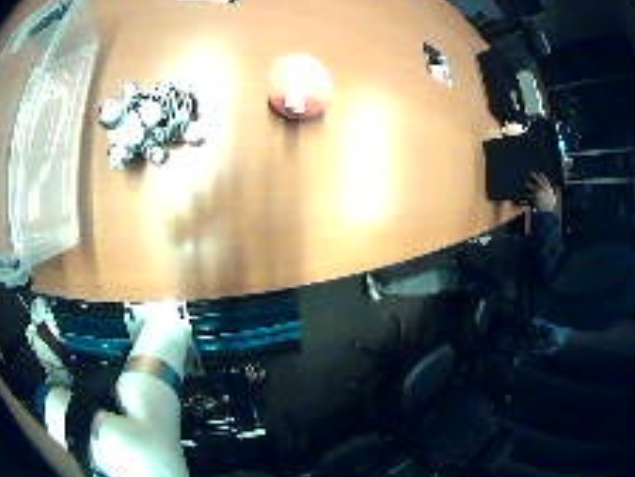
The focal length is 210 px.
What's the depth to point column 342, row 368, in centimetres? About 154.6 centimetres.
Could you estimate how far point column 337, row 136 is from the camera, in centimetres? About 42.6 centimetres.
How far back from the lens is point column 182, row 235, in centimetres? About 33.3 centimetres.
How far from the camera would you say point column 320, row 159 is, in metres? About 0.418 metres.
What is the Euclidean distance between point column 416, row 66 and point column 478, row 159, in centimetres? About 48.0 centimetres.
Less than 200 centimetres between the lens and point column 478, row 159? Yep.
